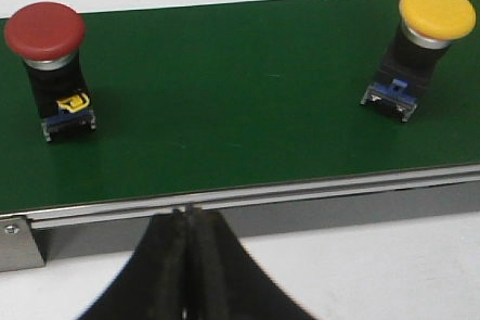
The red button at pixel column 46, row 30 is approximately 3.8 cm in width.
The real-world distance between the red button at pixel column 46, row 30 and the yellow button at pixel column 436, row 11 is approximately 19.9 cm.
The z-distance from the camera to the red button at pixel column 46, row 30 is 25.6 cm.
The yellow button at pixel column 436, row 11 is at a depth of 27.8 cm.
